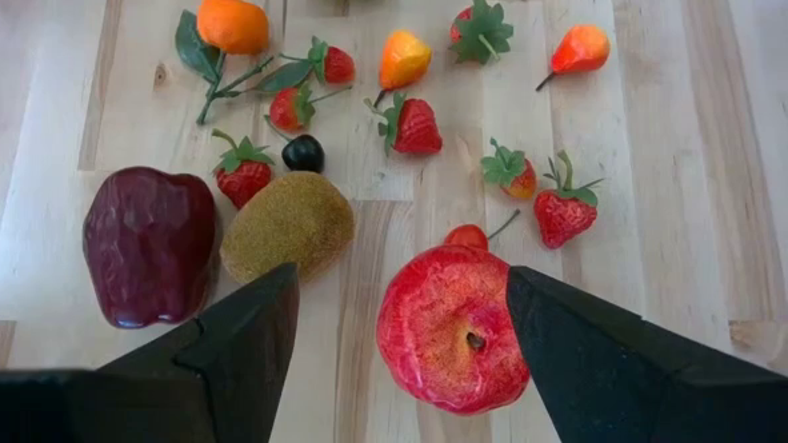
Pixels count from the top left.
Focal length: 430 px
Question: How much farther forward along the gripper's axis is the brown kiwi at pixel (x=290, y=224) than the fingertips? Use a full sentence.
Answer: To be level with the brown kiwi at pixel (x=290, y=224), the gripper must still advance 10.0 cm.

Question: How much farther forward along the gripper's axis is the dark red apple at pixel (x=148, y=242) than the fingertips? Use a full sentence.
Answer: To be level with the dark red apple at pixel (x=148, y=242), the gripper must still advance 9.2 cm.

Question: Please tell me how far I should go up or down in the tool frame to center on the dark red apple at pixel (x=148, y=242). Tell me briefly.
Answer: Go 3.1 cm down.

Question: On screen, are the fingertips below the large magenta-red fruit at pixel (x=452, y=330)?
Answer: No.

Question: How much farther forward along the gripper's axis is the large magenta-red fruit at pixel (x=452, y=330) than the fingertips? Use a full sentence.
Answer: To be level with the large magenta-red fruit at pixel (x=452, y=330), the gripper must still advance 5.9 cm.

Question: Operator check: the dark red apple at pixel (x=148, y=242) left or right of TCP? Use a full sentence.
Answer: In the photo, the dark red apple at pixel (x=148, y=242) is found to the left of the gripper.

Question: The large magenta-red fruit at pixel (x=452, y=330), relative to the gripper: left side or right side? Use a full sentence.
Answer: To bring the tool in line with the large magenta-red fruit at pixel (x=452, y=330), nudge it right.

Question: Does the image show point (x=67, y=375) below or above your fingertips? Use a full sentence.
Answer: Point (x=67, y=375) appears below the fingertips in the image.

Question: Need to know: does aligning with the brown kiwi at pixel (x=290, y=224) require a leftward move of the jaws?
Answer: Yes.

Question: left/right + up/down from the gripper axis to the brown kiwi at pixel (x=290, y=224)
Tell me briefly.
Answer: Move the gripper 4.7 cm left and 2.5 cm down.

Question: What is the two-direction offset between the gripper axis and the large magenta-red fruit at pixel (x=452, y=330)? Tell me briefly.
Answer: You'd move 2.7 cm right and 5.7 cm down.

